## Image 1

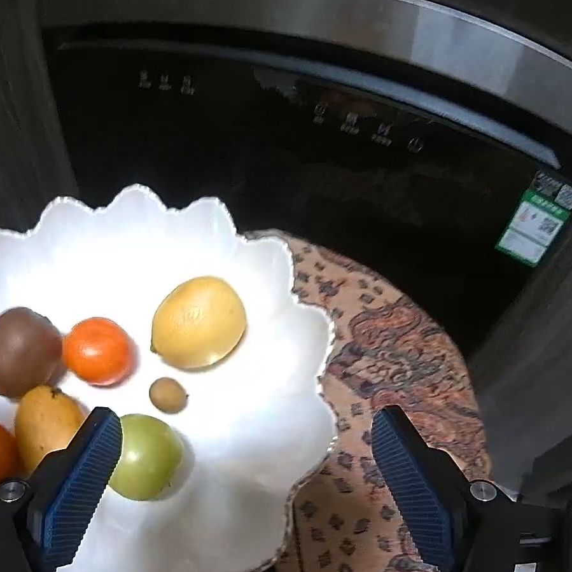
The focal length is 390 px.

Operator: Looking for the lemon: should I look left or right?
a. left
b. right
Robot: a
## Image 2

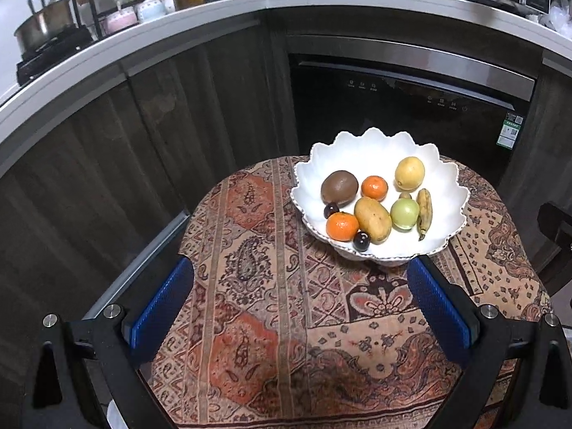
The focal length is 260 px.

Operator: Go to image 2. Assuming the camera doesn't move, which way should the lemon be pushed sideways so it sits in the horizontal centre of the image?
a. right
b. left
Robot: b
